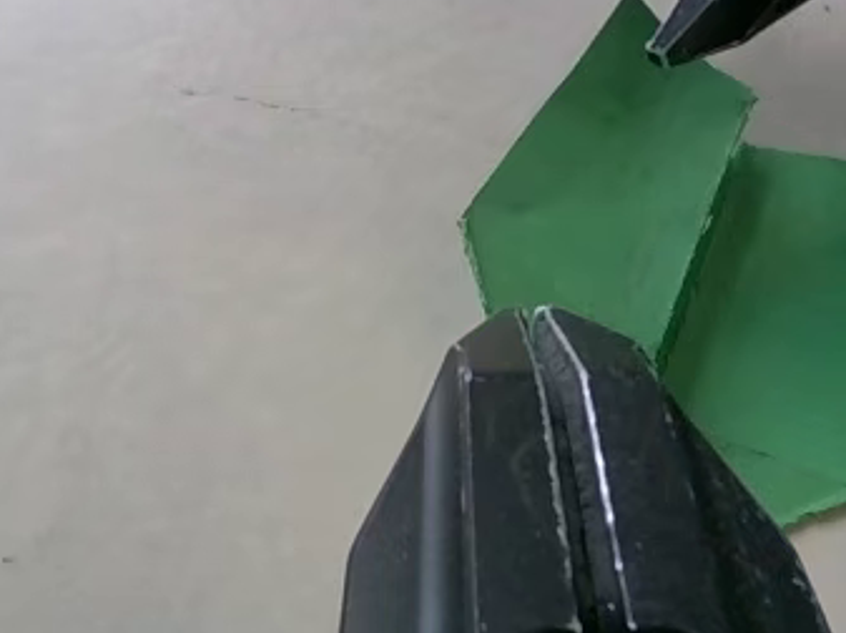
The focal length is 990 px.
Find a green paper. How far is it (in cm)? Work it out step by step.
Position in the image: (586, 224)
Endpoints: (520, 138), (715, 204)
Apparent span = √((715 − 520)² + (204 − 138)²) = 206 px
Physical span ≈ 4.0 cm
Distance = focal length × physical span ÷ apparent span = 990 × 4.0 ÷ 206 = 19.2 cm
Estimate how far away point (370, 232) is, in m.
0.191
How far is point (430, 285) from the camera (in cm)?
18.5
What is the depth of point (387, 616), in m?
0.062
